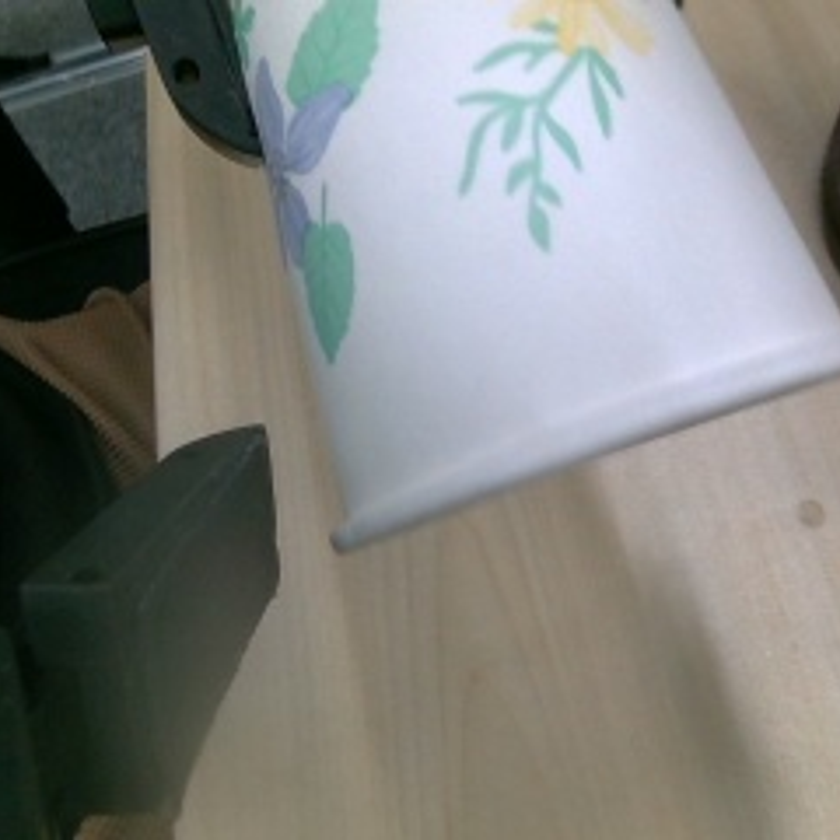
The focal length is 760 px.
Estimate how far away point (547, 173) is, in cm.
6.6
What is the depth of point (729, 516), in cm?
17.1
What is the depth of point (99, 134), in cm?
114.2
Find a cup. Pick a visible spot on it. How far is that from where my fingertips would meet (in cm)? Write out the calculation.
Where the fingertips would meet: at (559, 463), depth ≈ 11.2 cm
Cup: at (530, 229), depth ≈ 6.4 cm
Forward = object depth − fingertip depth = 6.4 − 11.2 = -4.8 cm
Right of the fingertips ≈ -0.6 cm
Down from the fingertips ≈ -2.3 cm
Distance = √(forward² + right² + down²) = √((-4.8)² + (-0.6)² + (-2.3)²) = 5.4 cm
